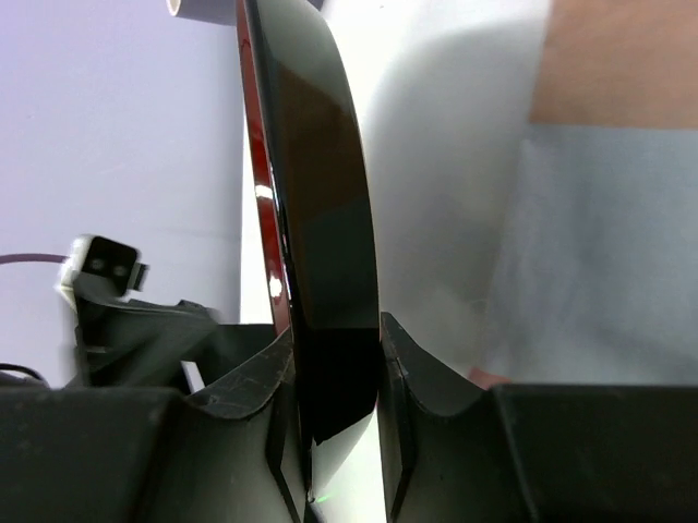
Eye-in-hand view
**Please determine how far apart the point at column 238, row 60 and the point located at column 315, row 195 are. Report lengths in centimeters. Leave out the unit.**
51.5

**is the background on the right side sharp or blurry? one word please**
blurry

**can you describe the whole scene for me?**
two dark gripper fingers reach up from the bottom of the view and hold a glossy, curved dark object with a reddish side. behind it there's a pale surface with blurry grey and brown patches on the right, and a plain lavender-grey area on the left. some black equipment with a cable sits on the left side, also out of focus.

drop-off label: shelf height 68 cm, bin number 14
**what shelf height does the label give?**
the label gives a shelf height of 68 cm.

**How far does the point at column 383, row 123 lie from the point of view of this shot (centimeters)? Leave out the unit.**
26.2

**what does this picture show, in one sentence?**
a close-up of a gripper pinching a shiny dark object with a red side, with a blurry pale background behind it.

